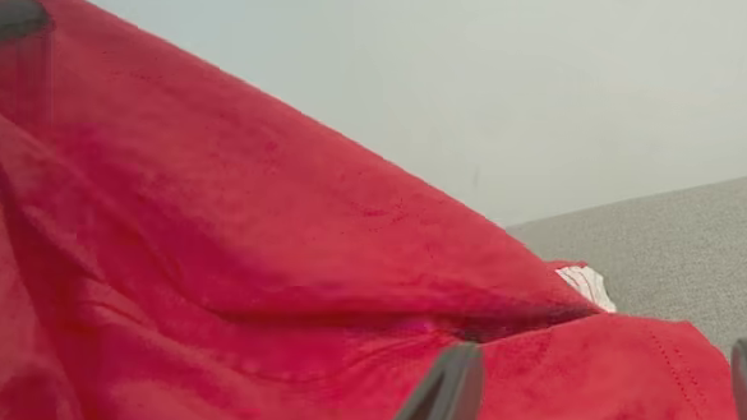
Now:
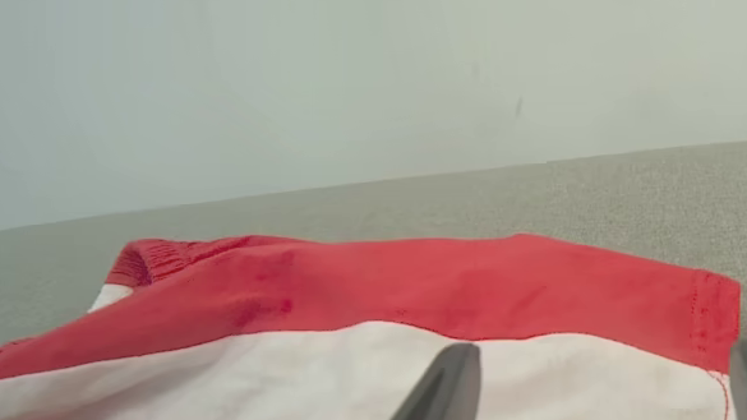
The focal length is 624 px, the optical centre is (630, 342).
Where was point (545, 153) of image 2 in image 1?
[505, 220]
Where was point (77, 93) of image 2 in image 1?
hidden
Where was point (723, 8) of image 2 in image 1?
[654, 70]
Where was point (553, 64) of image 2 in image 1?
[503, 137]
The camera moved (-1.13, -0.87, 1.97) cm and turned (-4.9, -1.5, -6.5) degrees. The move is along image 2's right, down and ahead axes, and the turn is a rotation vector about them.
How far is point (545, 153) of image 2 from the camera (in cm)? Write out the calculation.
Match in image 1: (505, 220)
Lens distortion: small
Corrected for the turn = (505, 220) rotated by (4.9, 1.5, 6.5) degrees = (537, 152)
Shift in x = 537 − 545 = -8 px, too small to triangulate
Depth ≈ 60.9 cm
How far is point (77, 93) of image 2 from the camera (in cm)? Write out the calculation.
Match in image 1: hidden, so can't triangulate
Depth ≈ 58.8 cm
